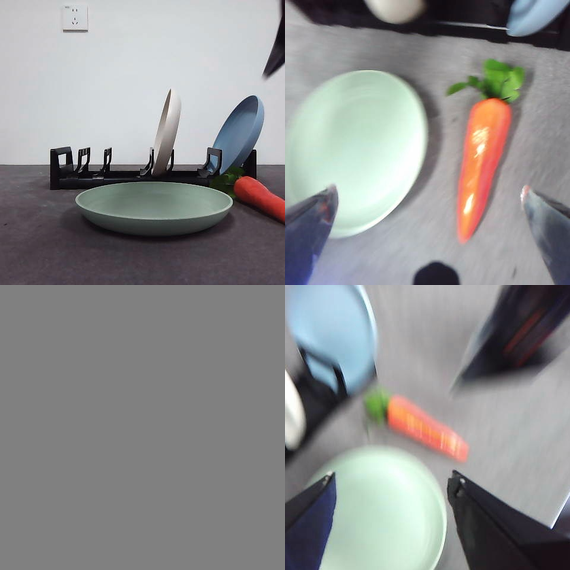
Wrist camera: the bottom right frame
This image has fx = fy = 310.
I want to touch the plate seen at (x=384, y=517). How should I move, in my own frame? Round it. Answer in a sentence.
It's 1 cm to the left, 21 cm down and 24 cm forward.
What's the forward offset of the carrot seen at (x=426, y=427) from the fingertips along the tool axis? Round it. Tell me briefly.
Close to 34 cm.
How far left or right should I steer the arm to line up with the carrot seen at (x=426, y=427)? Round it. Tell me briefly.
Probably 5 cm to the right.
